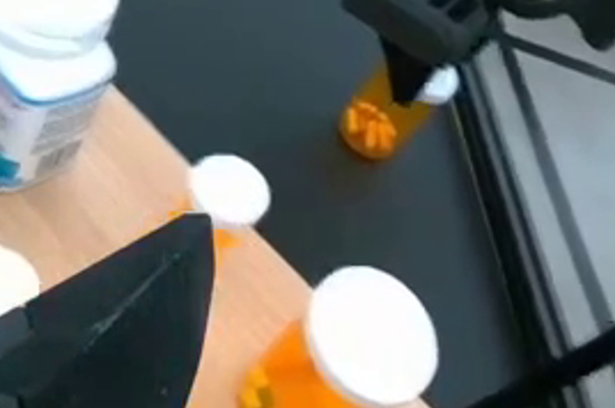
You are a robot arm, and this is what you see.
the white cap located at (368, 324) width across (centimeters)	4.5
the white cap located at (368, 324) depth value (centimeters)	23.3
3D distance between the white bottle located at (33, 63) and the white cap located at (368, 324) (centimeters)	13.3
